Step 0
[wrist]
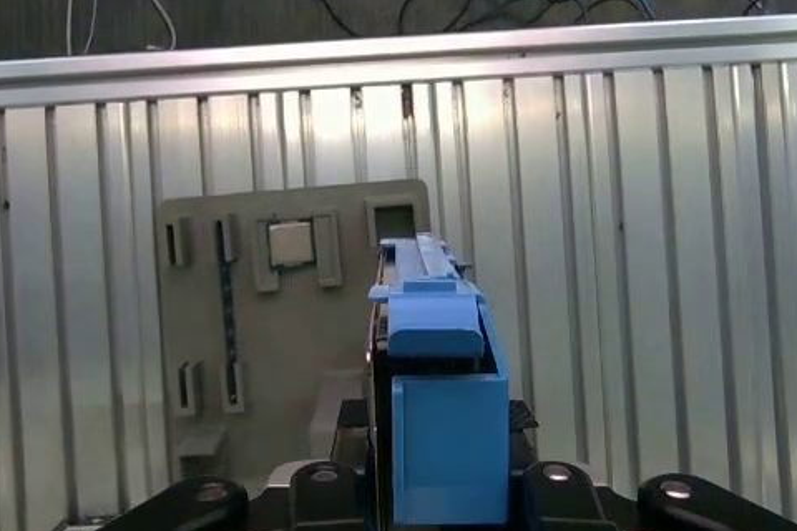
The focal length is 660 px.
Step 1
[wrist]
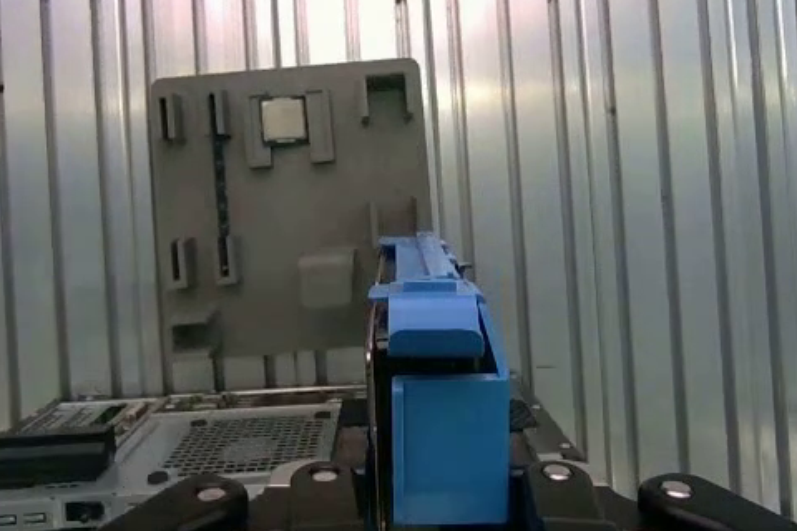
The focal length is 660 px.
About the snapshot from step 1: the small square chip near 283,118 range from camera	49.8 cm.
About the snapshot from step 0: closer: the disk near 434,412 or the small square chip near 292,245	The disk.
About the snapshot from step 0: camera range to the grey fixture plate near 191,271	50.3 cm.
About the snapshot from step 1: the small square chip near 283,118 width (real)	3.4 cm.
